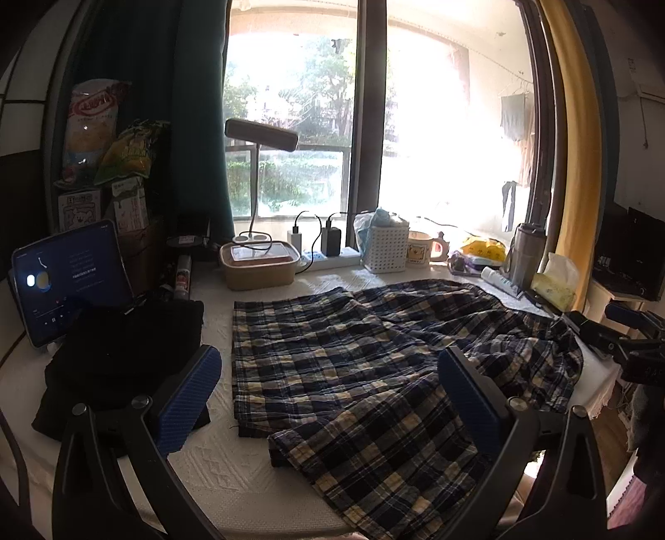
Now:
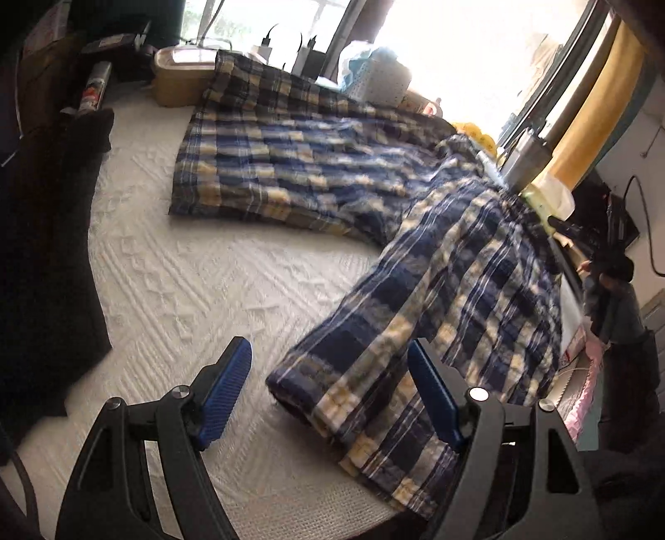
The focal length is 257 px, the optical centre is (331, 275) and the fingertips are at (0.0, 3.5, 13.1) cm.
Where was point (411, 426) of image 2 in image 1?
[364, 476]
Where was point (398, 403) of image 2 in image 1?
[358, 461]
